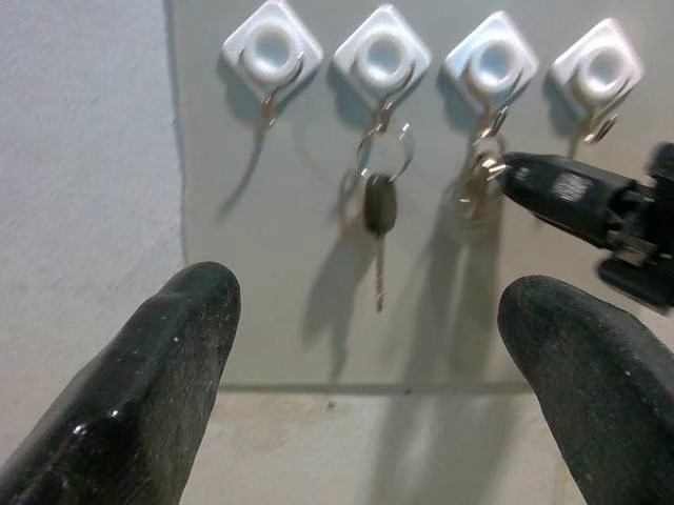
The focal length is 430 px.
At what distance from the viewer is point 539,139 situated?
0.253 m

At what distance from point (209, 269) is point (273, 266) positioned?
0.170 metres

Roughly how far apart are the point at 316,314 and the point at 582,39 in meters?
0.221

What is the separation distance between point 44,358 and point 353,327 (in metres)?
0.198

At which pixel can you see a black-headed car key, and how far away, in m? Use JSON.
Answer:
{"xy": [380, 210], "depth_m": 0.232}

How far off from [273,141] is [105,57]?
0.101 meters

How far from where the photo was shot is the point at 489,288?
0.913ft

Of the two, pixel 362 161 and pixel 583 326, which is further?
pixel 362 161

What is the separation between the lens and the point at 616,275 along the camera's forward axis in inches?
7.36

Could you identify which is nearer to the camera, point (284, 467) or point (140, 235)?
point (140, 235)

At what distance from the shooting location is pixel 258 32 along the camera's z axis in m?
0.221

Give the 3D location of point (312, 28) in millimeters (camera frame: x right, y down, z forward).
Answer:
(-17, -122, 228)

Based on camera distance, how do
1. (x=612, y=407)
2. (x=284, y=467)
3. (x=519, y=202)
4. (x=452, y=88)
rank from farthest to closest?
(x=284, y=467) > (x=452, y=88) > (x=519, y=202) > (x=612, y=407)

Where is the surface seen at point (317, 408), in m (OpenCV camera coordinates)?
(-0.019, 0.107, 0.295)

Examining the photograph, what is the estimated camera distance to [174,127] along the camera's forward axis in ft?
0.788

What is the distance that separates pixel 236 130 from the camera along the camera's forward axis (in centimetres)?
24.1

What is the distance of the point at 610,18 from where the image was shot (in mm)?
238

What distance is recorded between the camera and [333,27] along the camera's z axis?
22.9cm
